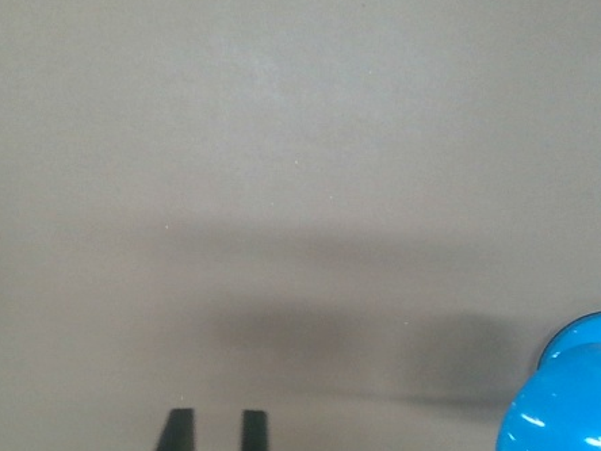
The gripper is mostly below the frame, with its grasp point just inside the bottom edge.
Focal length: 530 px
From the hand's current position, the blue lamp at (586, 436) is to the right.
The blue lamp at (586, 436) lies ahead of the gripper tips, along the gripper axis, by one hundred thirty-two millimetres.
